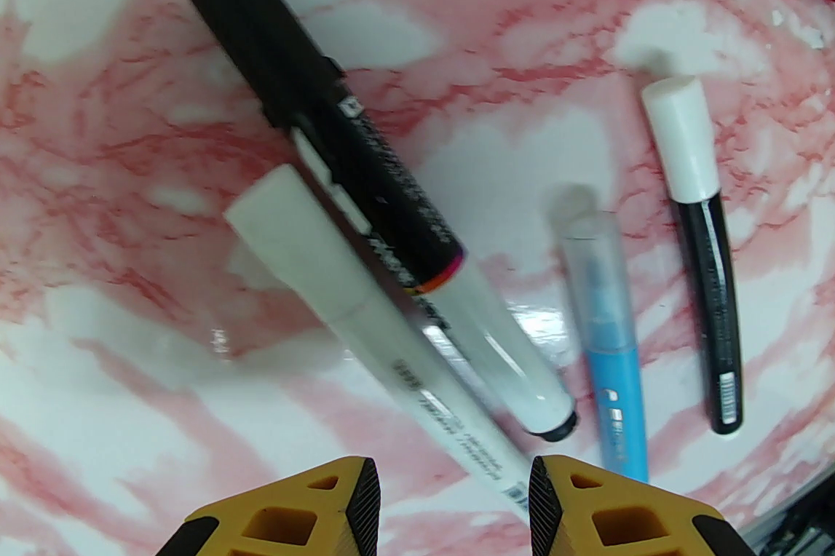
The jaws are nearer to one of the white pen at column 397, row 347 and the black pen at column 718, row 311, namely the white pen.
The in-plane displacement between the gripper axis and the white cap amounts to 64 millimetres to the right and 54 millimetres up.
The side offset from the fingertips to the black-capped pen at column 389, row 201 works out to 6 millimetres to the left.
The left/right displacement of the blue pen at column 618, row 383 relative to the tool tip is 53 millimetres to the right.
